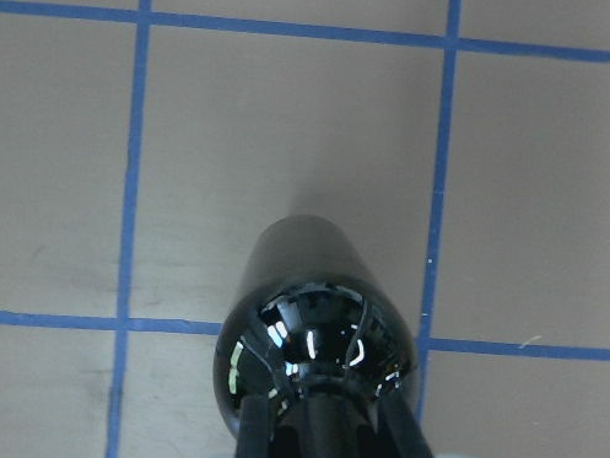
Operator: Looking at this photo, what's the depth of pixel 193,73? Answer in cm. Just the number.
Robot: 43.5
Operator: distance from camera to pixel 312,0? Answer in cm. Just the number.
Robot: 43.8
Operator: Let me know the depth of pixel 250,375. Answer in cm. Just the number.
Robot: 18.5
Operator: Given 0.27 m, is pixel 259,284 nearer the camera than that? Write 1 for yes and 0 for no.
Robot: 1
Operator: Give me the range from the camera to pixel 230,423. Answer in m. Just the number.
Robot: 0.192
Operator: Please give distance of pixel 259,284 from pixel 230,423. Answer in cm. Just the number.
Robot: 4.8
